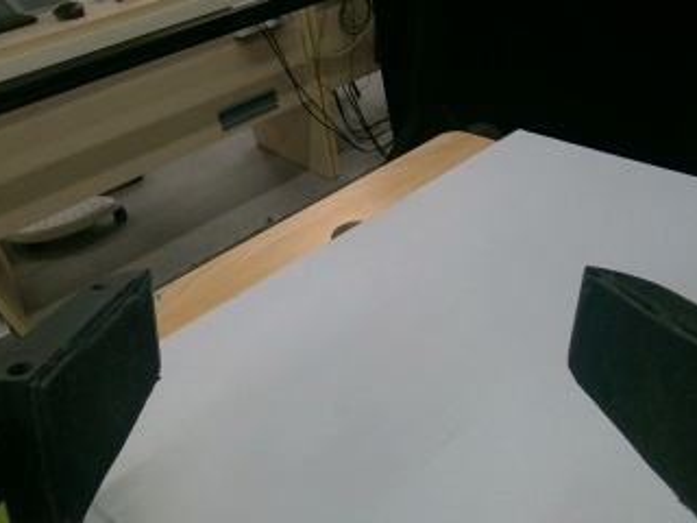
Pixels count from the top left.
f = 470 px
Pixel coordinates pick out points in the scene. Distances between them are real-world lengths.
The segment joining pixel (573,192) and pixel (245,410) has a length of 14.3 inches.
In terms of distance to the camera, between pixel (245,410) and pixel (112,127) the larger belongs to pixel (112,127).
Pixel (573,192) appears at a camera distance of 18.4 inches.
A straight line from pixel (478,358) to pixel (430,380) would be 1.5 inches long.
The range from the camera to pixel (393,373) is 13.1 inches.
